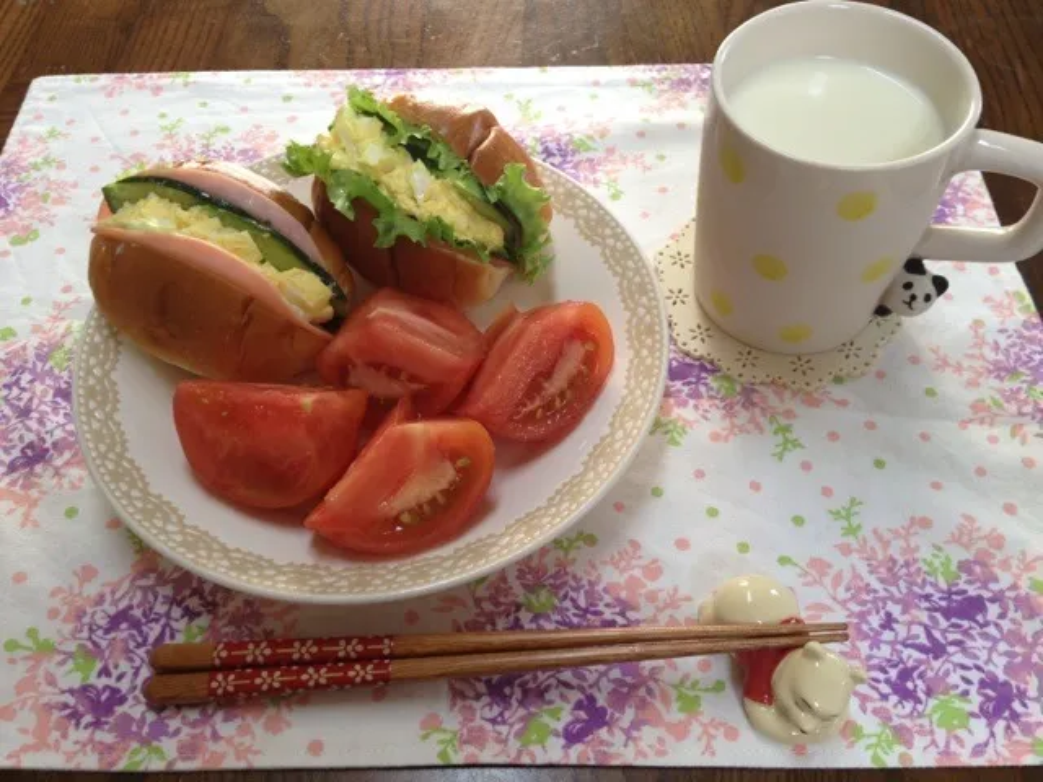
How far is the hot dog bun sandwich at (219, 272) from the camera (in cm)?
36.6
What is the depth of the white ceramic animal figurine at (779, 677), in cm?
29.8
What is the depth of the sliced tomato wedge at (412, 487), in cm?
32.2
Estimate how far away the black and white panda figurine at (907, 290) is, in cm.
37.8
